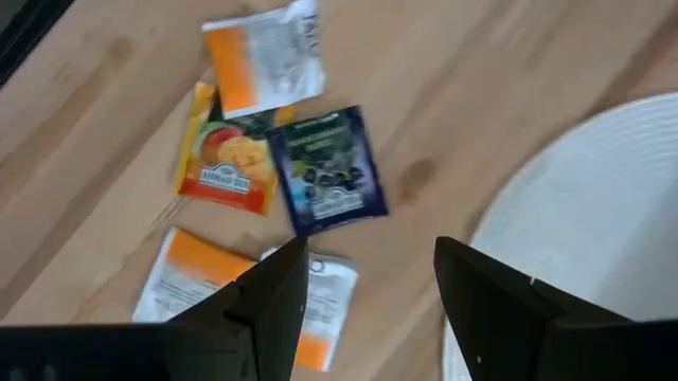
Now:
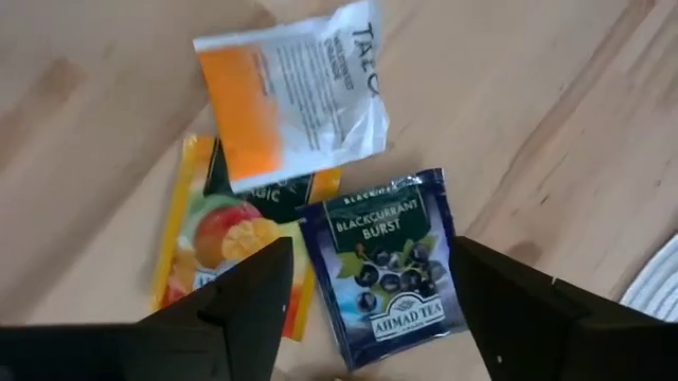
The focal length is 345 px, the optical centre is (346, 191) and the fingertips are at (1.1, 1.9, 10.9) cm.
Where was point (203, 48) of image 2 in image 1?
[209, 29]
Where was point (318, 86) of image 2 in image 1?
[279, 52]
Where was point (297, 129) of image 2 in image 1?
[265, 80]
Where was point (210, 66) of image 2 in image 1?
[212, 40]
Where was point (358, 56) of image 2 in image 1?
[304, 32]
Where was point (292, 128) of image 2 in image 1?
[263, 79]
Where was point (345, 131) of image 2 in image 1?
[296, 81]
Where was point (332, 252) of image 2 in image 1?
[288, 160]
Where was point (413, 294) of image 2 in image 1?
[340, 189]
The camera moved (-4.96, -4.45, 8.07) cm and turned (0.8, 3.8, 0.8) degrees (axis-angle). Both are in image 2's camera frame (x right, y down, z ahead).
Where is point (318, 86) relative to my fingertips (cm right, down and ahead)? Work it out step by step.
Same point in image 1: (279, 52)
Lens distortion: small
With the camera's turn undone = (279, 52) rotated by (-0.8, -3.8, -0.8) degrees = (253, 57)
Shift in x = 253 - 318 = -65 px
Pixels from centre = 253 - 346 = -93 px
Depth = (focal length * move right - pixels from centre * move ahead) / shift = (345 * (-4.96) - (-93) * 8.07) / (-65) = (-1711.2 - (-750.51)) / (-65) = -960.69 / (-65) = 14.8 cm
Right of the camera = (x - centre x) * depth / focal length = (318 - 346) * 14.8 / 345 = -1.2 cm
Down from the camera = (y - centre y) * depth / focal length = (86 - 191) * 14.8 / 345 = -4.5 cm
Offset = (right, down, depth) - fingertips = (-1.2, -4.5, 14.8) - (1.1, 1.9, 10.9) = (-2.3, -6.4, 3.9) cm
Between the fingers? no
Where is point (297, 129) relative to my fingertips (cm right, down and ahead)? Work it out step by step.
Same point in image 1: (265, 80)
Lens distortion: small
With the camera's turn undone = (265, 80) rotated by (-0.8, -3.8, -0.8) degrees = (239, 85)
Shift in x = 239 - 297 = -58 px
Pixels from centre = 239 - 346 = -107 px
Depth = (focal length * move right - pixels from centre * move ahead) / shift = (345 * (-4.96) - (-107) * 8.07) / (-58) = (-1711.2 - (-863.49)) / (-58) = -847.71 / (-58) = 14.6 cm
Right of the camera = (x - centre x) * depth / focal length = (297 - 346) * 14.6 / 345 = -2.1 cm
Down from the camera = (y - centre y) * depth / focal length = (129 - 191) * 14.6 / 345 = -2.6 cm
Offset = (right, down, depth) - fingertips = (-2.1, -2.6, 14.6) - (1.1, 1.9, 10.9) = (-3.2, -4.5, 3.7) cm
Between the fingers? no
